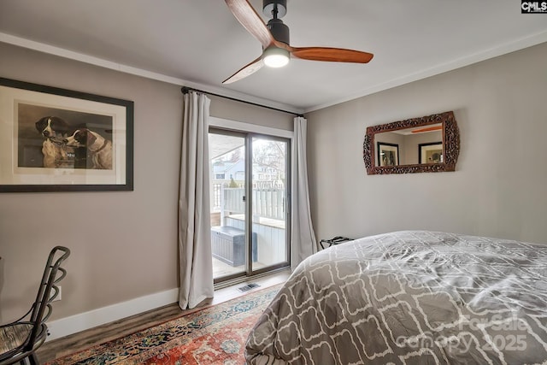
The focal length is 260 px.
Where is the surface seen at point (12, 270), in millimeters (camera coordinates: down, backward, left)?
(688, -2027, 2039)

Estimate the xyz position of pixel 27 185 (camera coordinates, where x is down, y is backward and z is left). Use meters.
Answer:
(0.02, -2.08, 1.97)

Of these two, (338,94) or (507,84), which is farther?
(338,94)

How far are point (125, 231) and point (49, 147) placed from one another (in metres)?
0.95

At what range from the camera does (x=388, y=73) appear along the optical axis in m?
2.81

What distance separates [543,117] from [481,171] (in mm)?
584

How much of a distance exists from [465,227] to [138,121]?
133 inches

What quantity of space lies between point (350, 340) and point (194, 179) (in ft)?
7.09

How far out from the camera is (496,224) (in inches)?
91.9

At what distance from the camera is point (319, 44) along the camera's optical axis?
221 centimetres

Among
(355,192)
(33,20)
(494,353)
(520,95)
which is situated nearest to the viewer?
(494,353)

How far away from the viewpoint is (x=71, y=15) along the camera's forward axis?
180 centimetres

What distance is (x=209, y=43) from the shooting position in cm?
217

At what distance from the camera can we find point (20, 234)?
81.4 inches

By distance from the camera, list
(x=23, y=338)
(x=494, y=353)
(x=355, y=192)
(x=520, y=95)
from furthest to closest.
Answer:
(x=355, y=192) → (x=520, y=95) → (x=23, y=338) → (x=494, y=353)

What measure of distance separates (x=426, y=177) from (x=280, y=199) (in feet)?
6.53

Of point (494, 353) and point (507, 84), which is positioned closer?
point (494, 353)

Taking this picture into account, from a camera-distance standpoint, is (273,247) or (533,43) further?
(273,247)

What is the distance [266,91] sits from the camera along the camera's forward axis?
333cm

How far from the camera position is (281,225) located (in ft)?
13.1

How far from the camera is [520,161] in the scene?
221 cm

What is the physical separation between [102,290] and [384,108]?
357 centimetres

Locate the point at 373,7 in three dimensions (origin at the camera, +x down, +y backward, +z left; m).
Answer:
(-1.19, -1.76, -0.68)
